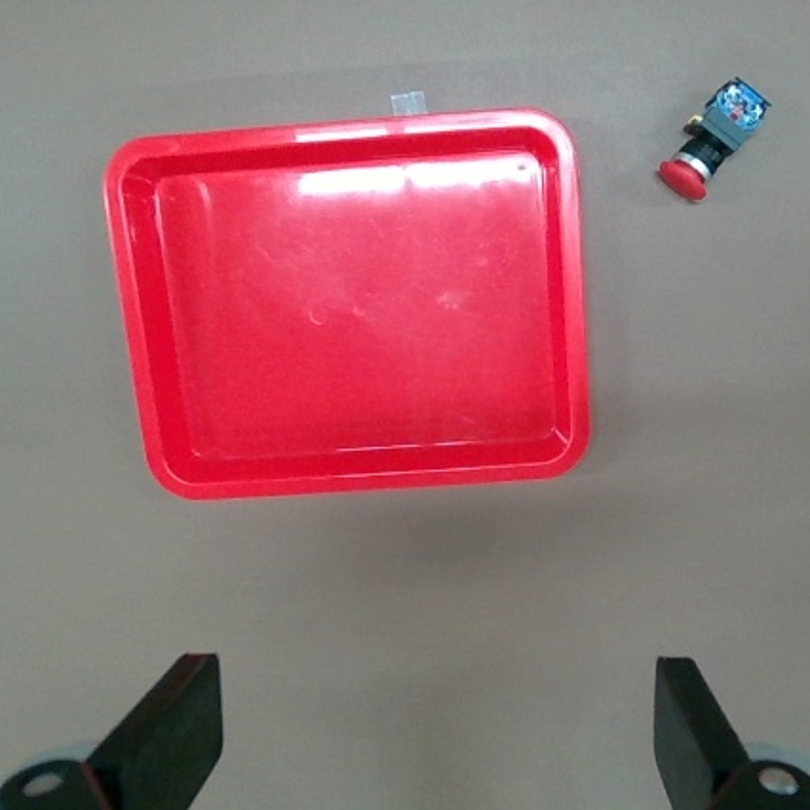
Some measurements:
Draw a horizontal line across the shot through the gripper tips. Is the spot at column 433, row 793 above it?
Nope
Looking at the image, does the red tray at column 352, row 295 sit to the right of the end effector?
Nope
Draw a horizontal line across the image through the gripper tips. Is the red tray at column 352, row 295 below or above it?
Above
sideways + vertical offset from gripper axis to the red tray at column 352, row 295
Left 9.0 cm, up 10.1 cm
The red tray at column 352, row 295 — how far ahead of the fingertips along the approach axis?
About 39.5 cm
